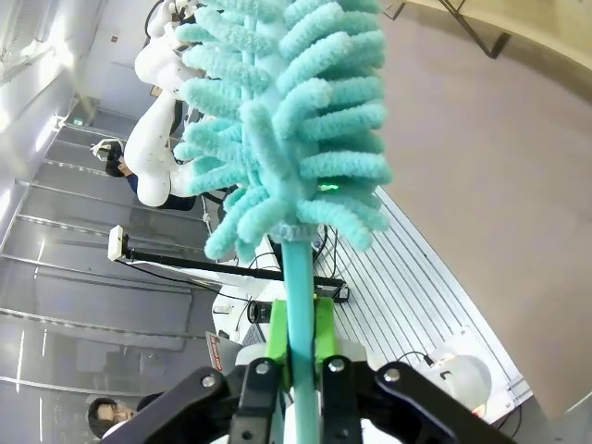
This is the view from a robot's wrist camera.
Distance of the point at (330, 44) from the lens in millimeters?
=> about 81 millimeters
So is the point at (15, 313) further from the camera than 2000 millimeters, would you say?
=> yep
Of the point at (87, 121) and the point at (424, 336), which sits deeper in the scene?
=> the point at (87, 121)
